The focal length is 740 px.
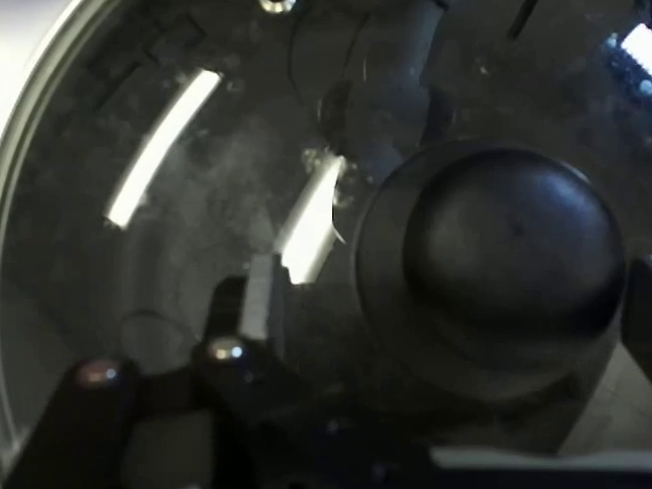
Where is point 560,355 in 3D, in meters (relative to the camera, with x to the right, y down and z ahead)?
(0.048, 0.023, 0.154)

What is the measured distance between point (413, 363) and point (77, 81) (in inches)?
4.51

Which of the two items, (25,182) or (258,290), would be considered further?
(25,182)

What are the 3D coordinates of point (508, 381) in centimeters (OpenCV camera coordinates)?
(3.8, 2.8, 15.8)

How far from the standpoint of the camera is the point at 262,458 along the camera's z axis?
103mm

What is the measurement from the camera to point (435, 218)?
0.506 ft

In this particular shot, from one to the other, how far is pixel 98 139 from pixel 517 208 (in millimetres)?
113

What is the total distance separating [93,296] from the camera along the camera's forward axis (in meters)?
0.198

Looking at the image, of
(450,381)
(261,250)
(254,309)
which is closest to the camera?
(254,309)

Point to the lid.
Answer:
[398,69]

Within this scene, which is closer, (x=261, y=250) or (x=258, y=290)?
(x=258, y=290)

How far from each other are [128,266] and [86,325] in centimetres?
1.9

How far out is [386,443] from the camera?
0.310ft

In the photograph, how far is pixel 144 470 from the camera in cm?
11.1

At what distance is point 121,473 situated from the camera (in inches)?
4.00

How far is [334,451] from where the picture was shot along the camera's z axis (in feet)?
0.305

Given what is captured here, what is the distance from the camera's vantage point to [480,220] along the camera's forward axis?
15.2cm

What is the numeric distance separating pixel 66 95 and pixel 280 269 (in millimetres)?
85
